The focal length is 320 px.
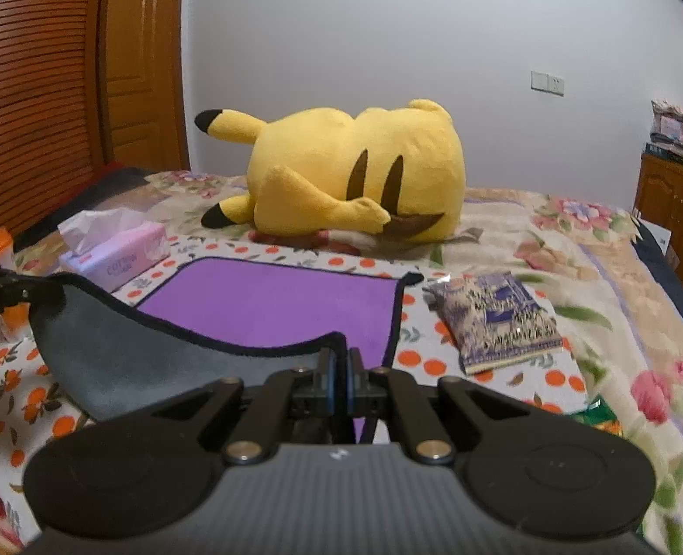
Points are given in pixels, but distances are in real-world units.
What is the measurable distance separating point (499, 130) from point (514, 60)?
37.1cm

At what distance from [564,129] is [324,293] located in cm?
152.1

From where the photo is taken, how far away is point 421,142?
0.445 m

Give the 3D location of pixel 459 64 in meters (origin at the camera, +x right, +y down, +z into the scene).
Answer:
(0.542, -0.981, 1.182)

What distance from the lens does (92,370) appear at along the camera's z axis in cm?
18.0

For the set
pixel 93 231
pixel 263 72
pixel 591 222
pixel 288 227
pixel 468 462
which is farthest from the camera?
pixel 263 72

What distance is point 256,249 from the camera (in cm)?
47.7

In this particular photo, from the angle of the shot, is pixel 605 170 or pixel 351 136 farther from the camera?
pixel 605 170

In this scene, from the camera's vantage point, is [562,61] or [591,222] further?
[562,61]

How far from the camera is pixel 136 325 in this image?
0.673ft

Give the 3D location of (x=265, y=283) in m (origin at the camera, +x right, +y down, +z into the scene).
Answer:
(-0.092, 0.007, 0.385)

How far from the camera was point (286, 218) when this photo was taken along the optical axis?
1.586 ft

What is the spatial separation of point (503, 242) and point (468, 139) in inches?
41.19

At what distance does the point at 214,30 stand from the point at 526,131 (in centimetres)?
178.5

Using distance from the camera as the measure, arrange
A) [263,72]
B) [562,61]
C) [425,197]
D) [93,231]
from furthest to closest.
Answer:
[263,72]
[562,61]
[425,197]
[93,231]

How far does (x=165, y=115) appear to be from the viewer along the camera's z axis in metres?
1.519

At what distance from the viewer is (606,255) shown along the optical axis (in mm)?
495

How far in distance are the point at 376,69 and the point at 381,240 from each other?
3.957 feet

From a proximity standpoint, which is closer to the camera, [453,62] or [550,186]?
[453,62]

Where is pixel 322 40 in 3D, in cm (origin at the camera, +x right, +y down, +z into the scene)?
(-9.3, -117.7, 129.5)

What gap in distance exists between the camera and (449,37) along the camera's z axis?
1127 millimetres

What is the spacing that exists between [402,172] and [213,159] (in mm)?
1687

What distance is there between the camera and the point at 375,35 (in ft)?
3.997
